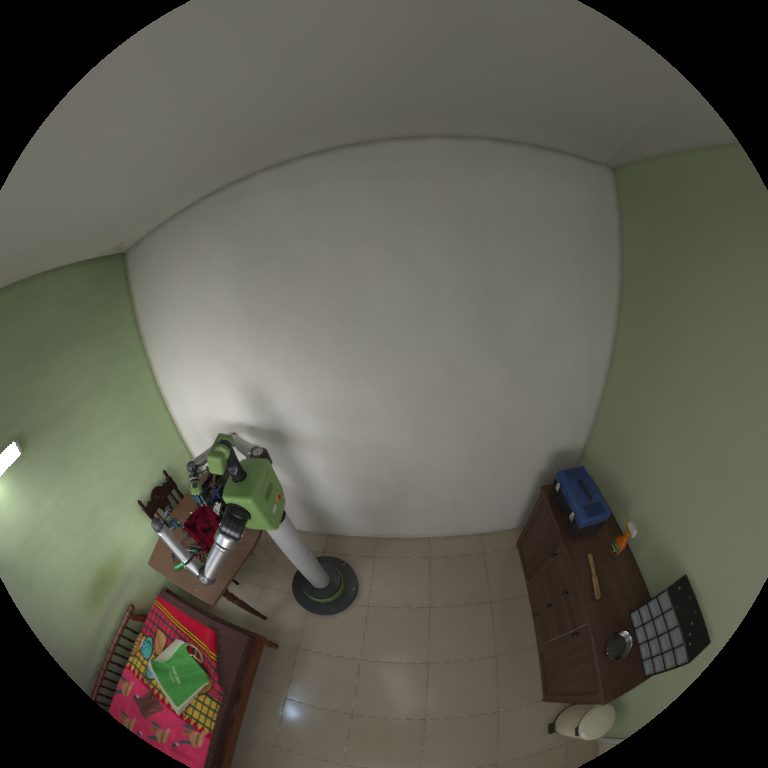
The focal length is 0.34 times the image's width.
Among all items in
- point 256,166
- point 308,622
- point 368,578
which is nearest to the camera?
point 256,166

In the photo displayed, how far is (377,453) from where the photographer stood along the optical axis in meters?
1.54

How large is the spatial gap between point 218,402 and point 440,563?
2.06m

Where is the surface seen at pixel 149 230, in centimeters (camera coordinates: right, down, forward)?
(-151.0, -98.9, 96.1)

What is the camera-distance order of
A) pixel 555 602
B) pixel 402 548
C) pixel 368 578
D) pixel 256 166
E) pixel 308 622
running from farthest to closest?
pixel 402 548 > pixel 368 578 > pixel 308 622 > pixel 555 602 > pixel 256 166

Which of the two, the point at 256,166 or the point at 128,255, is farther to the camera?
the point at 128,255

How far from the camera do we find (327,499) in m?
1.81

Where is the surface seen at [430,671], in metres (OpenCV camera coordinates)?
(0.299, 1.849, 0.898)

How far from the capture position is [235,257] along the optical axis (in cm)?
107.3

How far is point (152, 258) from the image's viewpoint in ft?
3.49

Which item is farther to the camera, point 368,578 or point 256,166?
point 368,578

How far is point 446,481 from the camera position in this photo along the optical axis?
1.61 m

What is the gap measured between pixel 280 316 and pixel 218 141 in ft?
2.92

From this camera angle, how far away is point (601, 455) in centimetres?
119.9

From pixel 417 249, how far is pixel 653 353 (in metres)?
1.26

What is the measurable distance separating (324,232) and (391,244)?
30.9 centimetres

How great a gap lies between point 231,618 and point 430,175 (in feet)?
10.32

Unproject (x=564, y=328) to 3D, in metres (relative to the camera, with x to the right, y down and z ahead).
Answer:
(0.926, -0.285, 1.085)

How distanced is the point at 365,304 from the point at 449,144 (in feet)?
2.85

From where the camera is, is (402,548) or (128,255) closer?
(128,255)

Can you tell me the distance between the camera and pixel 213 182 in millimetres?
799

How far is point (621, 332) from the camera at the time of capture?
3.248 feet

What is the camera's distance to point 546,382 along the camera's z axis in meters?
1.23
